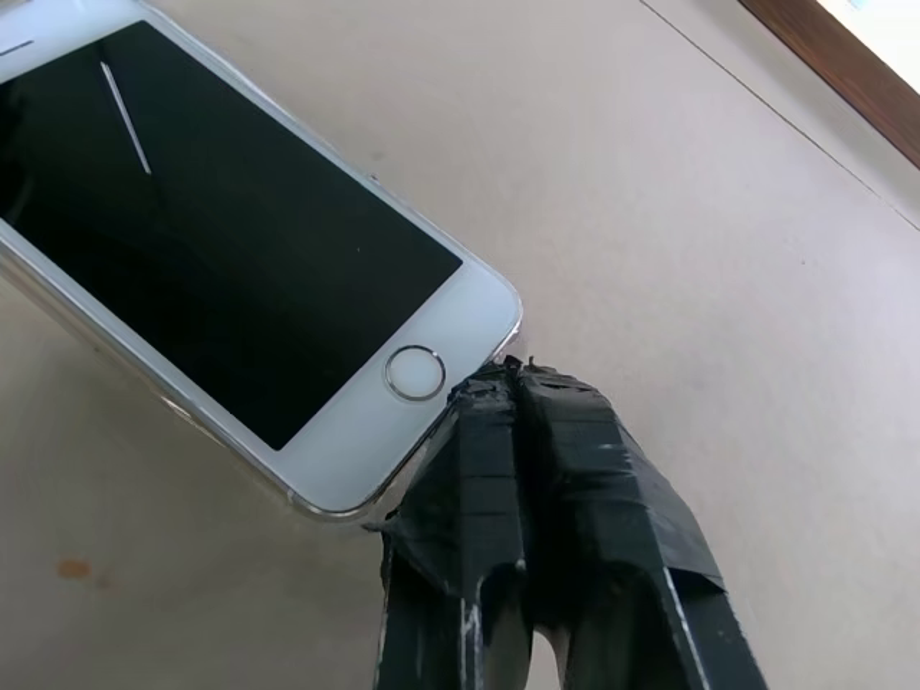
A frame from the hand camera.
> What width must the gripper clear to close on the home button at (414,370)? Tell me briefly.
About 0.011 metres.
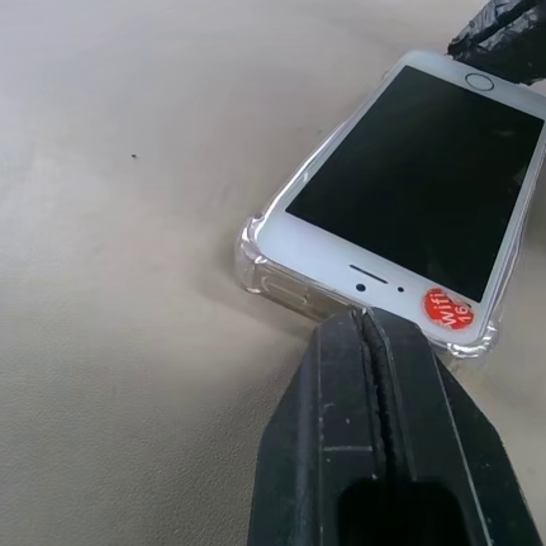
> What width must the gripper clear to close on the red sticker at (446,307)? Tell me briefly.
About 0.011 metres.
